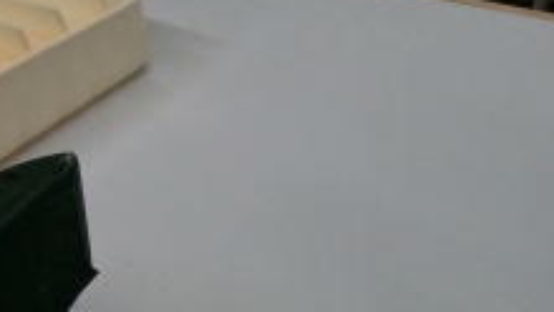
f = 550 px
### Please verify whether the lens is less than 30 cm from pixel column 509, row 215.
Yes.

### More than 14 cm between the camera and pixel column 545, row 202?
Yes.

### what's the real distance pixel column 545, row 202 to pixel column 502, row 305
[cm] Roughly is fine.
7 cm.

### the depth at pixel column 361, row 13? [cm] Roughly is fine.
41 cm.

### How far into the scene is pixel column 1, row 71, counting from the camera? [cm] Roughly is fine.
27 cm.

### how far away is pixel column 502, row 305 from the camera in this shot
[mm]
210 mm.

